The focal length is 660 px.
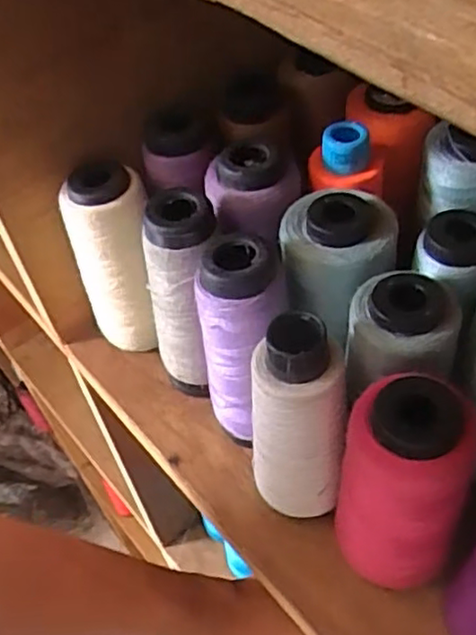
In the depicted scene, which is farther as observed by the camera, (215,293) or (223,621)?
(223,621)

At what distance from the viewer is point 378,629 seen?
0.921ft

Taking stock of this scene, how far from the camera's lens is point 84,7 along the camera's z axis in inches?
12.02

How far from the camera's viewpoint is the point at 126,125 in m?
0.351

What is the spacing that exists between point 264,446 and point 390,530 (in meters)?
0.063

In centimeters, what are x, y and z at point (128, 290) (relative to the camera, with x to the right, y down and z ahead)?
(-5.7, -1.4, 35.0)

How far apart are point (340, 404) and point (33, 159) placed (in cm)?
18.8

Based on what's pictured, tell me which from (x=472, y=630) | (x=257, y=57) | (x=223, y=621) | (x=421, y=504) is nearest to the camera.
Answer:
(x=421, y=504)

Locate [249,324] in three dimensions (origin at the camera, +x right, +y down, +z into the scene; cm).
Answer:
(0.5, 0.3, 27.9)

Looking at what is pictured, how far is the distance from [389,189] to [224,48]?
109 millimetres

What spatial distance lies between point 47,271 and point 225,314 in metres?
0.136

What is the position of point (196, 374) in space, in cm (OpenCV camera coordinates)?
(-2.2, 3.1, 35.4)

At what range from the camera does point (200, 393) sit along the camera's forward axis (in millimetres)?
369

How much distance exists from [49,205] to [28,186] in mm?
15

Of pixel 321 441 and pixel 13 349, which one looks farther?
pixel 13 349

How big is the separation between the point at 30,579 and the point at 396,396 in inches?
8.28

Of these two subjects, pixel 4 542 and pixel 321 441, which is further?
pixel 4 542

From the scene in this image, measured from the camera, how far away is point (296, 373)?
0.247 meters

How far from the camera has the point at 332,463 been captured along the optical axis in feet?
0.898

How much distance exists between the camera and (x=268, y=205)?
31.0 cm

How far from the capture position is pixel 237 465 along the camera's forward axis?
1.127ft

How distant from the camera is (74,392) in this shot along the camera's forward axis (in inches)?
31.65

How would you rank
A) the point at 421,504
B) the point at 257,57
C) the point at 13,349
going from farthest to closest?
the point at 13,349, the point at 257,57, the point at 421,504
